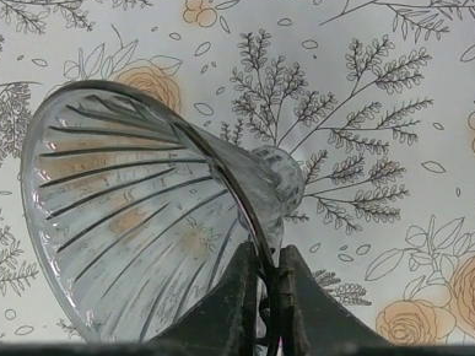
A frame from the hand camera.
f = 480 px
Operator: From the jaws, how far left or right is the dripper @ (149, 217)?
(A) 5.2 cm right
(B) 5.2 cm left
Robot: (B) 5.2 cm left
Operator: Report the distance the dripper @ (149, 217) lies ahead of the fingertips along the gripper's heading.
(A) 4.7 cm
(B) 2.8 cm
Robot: (A) 4.7 cm
